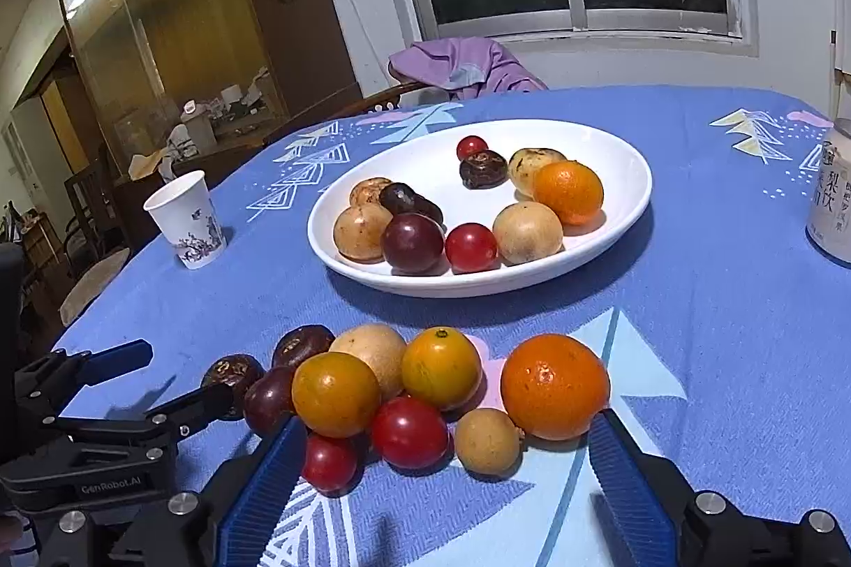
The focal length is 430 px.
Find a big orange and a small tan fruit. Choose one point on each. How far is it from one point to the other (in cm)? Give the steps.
Big orange: pixel (556, 387), depth ≈ 15.8 cm
Small tan fruit: pixel (487, 441), depth ≈ 16.2 cm
Offset across the image ≈ 3.4 cm
Depth offset = 16.2 - 15.8 = 0.4 cm
Distance = sqrt(offset across the image^2 + depth offset^2) = sqrt(3.4^2 + 0.4^2) = 3.4 cm
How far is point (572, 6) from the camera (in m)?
1.115
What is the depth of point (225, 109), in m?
1.423
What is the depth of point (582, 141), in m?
0.348
